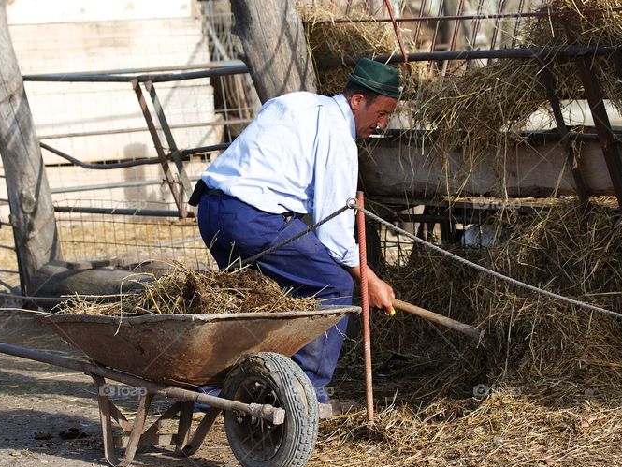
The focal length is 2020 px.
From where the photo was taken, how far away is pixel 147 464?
9303 millimetres

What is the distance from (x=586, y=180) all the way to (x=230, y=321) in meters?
2.99

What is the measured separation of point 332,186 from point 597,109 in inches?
53.3

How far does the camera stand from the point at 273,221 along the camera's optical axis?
31.6 feet

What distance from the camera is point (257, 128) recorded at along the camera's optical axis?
9.86m

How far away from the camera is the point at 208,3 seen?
87.8 feet

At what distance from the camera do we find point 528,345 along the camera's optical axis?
10.4 m

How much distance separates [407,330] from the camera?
12.6 meters

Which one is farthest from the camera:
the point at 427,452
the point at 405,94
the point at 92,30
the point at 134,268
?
the point at 92,30

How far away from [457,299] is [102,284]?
3.49 m

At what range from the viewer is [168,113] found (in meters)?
25.8

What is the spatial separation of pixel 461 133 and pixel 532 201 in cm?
77

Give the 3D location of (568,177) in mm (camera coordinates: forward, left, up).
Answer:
(10621, -1349, 294)

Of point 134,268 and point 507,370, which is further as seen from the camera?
point 134,268

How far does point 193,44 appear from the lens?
25445mm

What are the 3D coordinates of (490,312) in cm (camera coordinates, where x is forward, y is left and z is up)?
(1058, -94, -41)

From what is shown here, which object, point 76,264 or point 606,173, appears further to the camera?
point 76,264

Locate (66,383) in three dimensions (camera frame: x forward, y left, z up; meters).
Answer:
(12.76, 1.54, -0.94)

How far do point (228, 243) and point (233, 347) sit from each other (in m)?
1.20

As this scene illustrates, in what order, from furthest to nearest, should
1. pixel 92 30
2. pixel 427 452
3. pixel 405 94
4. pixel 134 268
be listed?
pixel 92 30 > pixel 134 268 > pixel 405 94 > pixel 427 452

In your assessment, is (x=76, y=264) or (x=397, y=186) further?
(x=76, y=264)

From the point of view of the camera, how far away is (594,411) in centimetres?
940

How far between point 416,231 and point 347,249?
408cm
